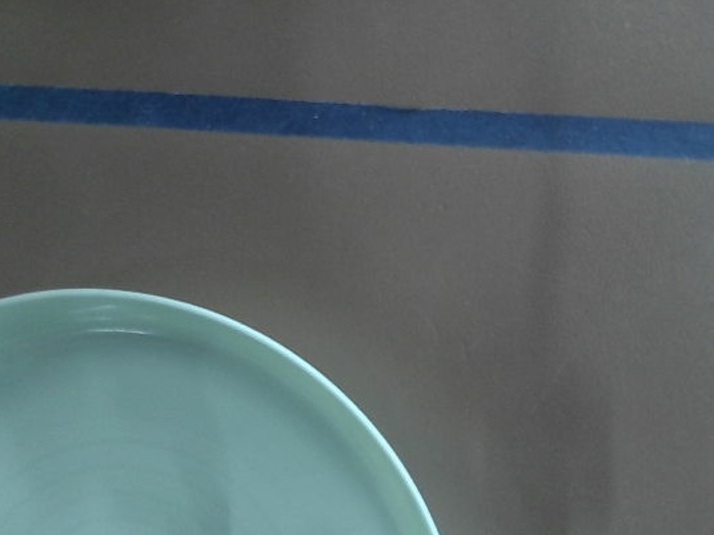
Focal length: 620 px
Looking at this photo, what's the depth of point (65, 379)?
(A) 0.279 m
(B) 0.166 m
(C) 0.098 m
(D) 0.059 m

(B)

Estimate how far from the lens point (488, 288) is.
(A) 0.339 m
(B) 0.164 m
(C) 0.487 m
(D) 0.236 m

(B)

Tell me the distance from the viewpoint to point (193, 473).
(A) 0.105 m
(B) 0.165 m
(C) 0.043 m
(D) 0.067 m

(B)

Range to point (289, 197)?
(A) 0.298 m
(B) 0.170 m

(B)

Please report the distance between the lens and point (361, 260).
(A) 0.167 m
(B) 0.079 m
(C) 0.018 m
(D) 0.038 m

(A)

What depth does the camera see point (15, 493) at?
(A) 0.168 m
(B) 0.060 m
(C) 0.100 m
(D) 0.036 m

(A)

